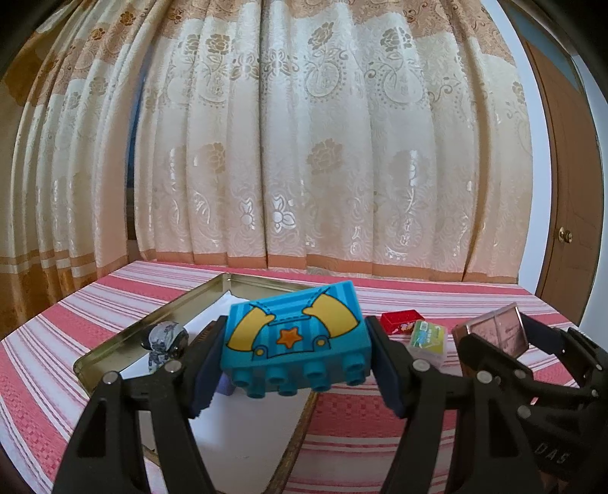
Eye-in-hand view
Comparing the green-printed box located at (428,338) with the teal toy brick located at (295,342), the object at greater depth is the green-printed box.
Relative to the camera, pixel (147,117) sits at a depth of 43.6 cm.
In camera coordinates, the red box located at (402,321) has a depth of 30.3 cm.
